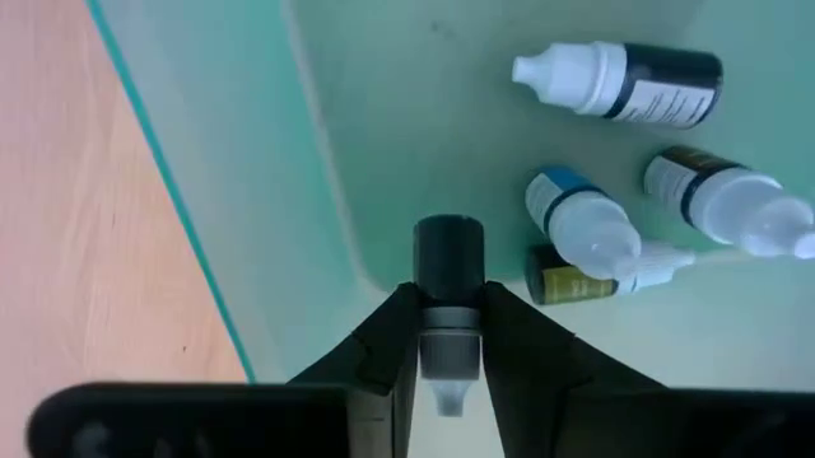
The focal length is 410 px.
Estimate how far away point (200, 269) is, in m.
0.14
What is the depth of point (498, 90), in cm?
11.6
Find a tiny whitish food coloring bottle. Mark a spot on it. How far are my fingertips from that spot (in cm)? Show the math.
Where the fingertips would meet: at (449, 305), depth ≈ 11.0 cm
Tiny whitish food coloring bottle: at (620, 82), depth ≈ 9.5 cm
Ahead = object depth - fingertip depth = 9.5 - 11.0 = -1.5 cm
Right of the fingertips ≈ 3.9 cm
Down from the fingertips ≈ -5.4 cm
Total distance = √(ahead² + right² + down²) = √((-1.5)² + 3.9² + (-5.4)²) = 6.8 cm
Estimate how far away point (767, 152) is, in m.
0.12
